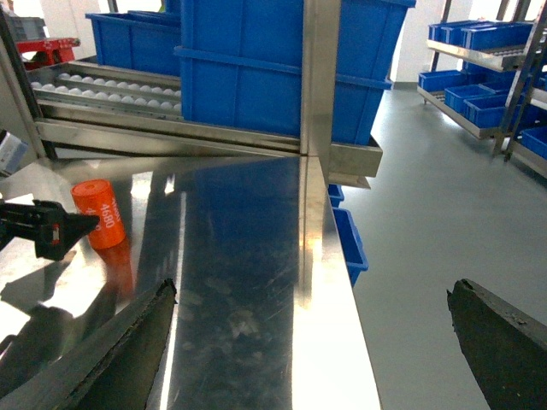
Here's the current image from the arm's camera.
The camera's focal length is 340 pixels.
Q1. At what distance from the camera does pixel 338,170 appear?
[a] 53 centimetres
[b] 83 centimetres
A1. [b]

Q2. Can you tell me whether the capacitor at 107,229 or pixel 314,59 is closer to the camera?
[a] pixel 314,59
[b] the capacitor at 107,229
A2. [b]

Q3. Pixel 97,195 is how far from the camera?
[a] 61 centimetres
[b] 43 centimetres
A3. [b]

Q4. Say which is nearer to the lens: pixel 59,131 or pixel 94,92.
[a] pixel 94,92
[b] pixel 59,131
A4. [b]

